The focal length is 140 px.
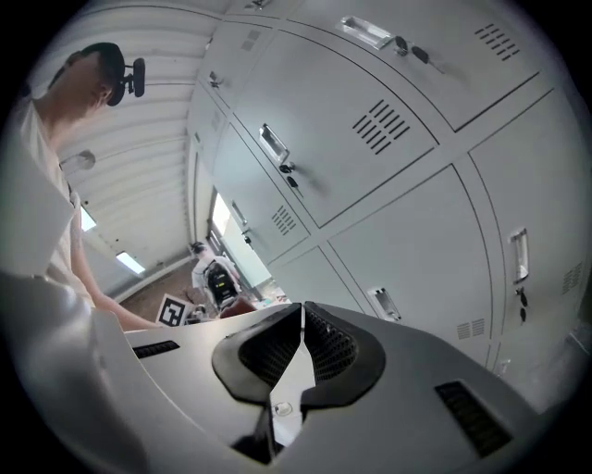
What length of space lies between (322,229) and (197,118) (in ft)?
2.401

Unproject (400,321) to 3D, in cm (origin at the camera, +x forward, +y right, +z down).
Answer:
(24.8, 23.4, 20.2)

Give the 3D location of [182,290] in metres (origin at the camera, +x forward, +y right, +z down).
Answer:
(2.950, -3.056, 1.501)

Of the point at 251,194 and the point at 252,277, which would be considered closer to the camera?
the point at 251,194

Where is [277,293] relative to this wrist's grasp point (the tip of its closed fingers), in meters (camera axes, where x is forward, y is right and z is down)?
(1.963, -0.304, 0.869)

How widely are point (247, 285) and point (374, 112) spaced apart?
3.090m

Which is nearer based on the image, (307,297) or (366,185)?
(366,185)

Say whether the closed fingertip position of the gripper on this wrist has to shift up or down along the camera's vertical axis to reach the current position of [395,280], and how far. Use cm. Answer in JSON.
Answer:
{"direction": "down", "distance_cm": 3.5}

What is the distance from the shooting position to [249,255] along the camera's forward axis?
231.4cm

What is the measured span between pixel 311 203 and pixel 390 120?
0.649 feet

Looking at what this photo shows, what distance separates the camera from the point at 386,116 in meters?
0.145

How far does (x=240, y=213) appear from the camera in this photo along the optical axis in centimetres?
46.7

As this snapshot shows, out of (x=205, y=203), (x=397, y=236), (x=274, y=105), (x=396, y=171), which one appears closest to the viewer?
(x=396, y=171)

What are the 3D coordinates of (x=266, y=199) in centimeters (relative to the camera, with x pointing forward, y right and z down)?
(35.7, -8.2, -9.0)

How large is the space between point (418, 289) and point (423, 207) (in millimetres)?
152

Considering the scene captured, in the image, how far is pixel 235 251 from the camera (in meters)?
2.643

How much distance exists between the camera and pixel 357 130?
0.585 ft

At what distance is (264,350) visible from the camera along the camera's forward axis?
0.063 meters

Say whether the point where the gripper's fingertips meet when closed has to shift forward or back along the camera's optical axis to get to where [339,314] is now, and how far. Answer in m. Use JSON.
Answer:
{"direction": "back", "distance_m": 0.024}

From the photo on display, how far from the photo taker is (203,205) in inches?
96.67

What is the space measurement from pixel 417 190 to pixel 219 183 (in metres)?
0.595

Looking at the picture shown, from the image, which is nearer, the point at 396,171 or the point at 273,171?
the point at 396,171

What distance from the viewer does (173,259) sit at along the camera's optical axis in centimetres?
309.1

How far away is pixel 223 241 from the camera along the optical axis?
284.7 cm

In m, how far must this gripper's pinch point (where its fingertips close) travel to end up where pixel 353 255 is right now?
0.198

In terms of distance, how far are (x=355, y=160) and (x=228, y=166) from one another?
40.2 cm

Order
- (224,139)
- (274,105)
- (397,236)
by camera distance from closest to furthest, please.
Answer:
1. (397,236)
2. (274,105)
3. (224,139)
